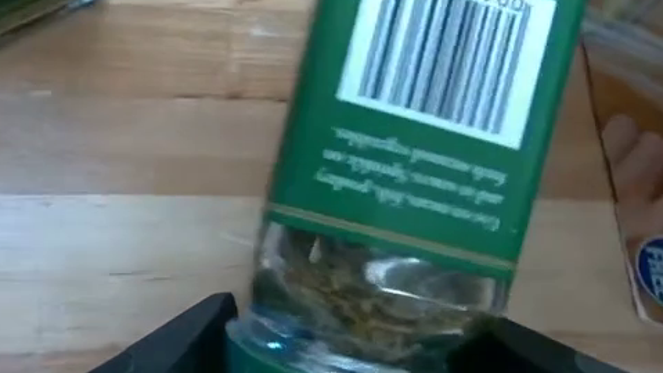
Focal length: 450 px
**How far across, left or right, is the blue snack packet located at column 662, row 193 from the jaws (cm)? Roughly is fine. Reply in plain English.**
The left-right offset of the blue snack packet located at column 662, row 193 with respect to the end effector is 8 centimeters to the right.

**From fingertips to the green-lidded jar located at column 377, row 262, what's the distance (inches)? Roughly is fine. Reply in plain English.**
Measured from the fingertips, the green-lidded jar located at column 377, row 262 is 2 inches away.

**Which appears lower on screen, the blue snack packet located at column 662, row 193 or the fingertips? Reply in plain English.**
The fingertips are lower in the frame.

